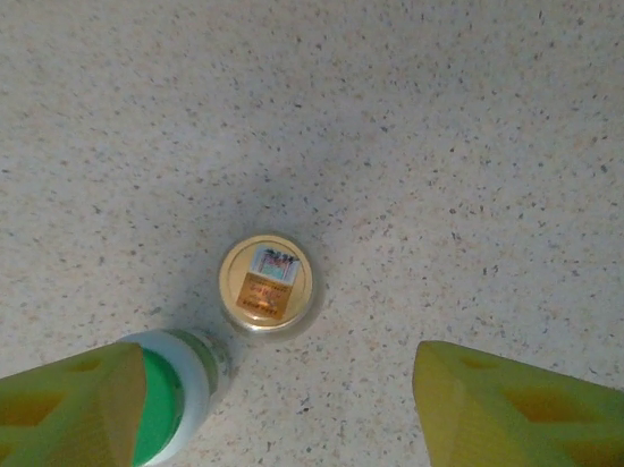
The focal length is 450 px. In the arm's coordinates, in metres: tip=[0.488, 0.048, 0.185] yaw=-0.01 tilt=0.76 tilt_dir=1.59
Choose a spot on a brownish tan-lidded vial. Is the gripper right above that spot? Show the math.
Brownish tan-lidded vial: at (268, 283)
Where the gripper would land: (287, 346)
Gap right in the image ≈ -0.006 m
Gap up in the image ≈ 0.025 m
Image right, in the arm's axes = (cos(yaw), sin(yaw)) = (cos(-0.01), sin(-0.01)) = (1.000, -0.010)
Image up, in the arm's axes = (-sin(yaw), cos(yaw)) = (0.010, 1.000)
Move = gap right × image right + gap up × image up = -0.006 × (1.000, -0.010) + 0.025 × (0.010, 1.000) = (-0.006, 0.025) m
Target = tip + move = (0.488, 0.048) + (-0.006, 0.025) = (0.482, 0.073) m
Distance to move = √((-0.006)² + 0.025²) = 0.026 m
Lined up (within 0.02 m)? 0.026 ≥ 0.02, so no
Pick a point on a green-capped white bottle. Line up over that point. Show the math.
Green-capped white bottle: at (170, 405)
Where the gripper would land: (287, 346)
Gap right in the image ≈ -0.040 m
Gap up in the image ≈ -0.017 m
Image right, in the arm's axes = (cos(yaw), sin(yaw)) = (cos(-0.01), sin(-0.01)) = (1.000, -0.010)
Image up, in the arm's axes = (-sin(yaw), cos(yaw)) = (0.010, 1.000)
Move = gap right × image right + gap up × image up = -0.040 × (1.000, -0.010) + (-0.017) × (0.010, 1.000) = (-0.040, -0.017) m
Target = tip + move = (0.488, 0.048) + (-0.040, -0.017) = (0.448, 0.031) m
Distance to move = √((-0.040)² + (-0.017)²) = 0.043 m
Lined up before the move (within 0.02 m)? 0.043 ≥ 0.02, so no
